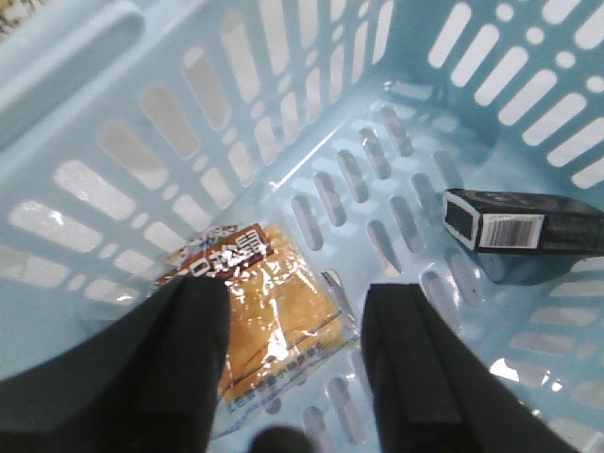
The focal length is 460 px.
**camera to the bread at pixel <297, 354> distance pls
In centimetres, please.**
23.8

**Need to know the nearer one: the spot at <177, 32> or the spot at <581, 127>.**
spot at <177, 32>

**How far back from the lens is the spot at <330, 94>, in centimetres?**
28.4

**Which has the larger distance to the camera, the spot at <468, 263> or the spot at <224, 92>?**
spot at <468, 263>

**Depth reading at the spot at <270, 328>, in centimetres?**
24.0

